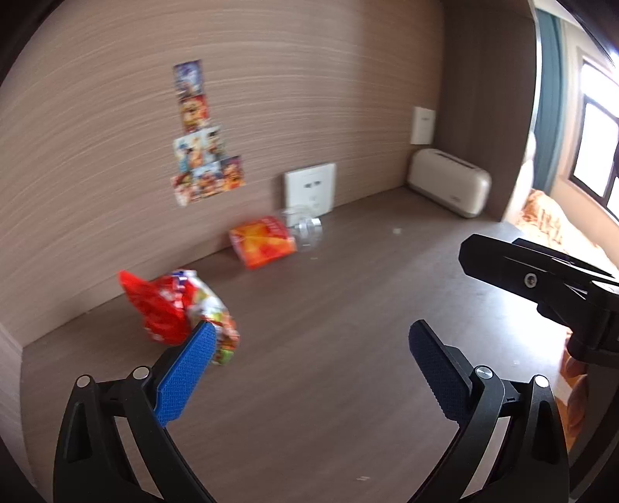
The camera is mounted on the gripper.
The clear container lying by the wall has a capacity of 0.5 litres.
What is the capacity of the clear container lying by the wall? 0.5 litres
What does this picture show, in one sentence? A gripper with two jaws is held over a wood-look surface where colourful packets and a clear container lie near a wall with small pictures stuck on it.
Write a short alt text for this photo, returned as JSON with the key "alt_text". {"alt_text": "Black gripper jaws over a brownish-grey surface with colourful packets near the wall"}
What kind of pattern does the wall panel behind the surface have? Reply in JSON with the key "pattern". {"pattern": "wood grain with fine streaks"}
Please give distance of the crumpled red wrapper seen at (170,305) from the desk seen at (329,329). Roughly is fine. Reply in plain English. About 15 centimeters, straight-line.
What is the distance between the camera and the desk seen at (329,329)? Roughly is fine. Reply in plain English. The depth is 22 centimeters.
